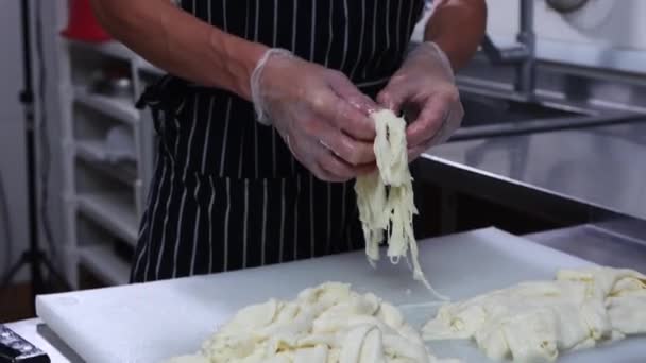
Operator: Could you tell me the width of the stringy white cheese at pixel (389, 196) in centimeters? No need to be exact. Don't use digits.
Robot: Six centimetres
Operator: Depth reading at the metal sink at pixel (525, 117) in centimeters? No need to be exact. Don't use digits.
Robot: Two hundred sixty centimetres
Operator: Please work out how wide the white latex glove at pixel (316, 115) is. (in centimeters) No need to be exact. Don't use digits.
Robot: Nine centimetres
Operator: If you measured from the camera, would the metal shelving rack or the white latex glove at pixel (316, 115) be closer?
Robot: The white latex glove
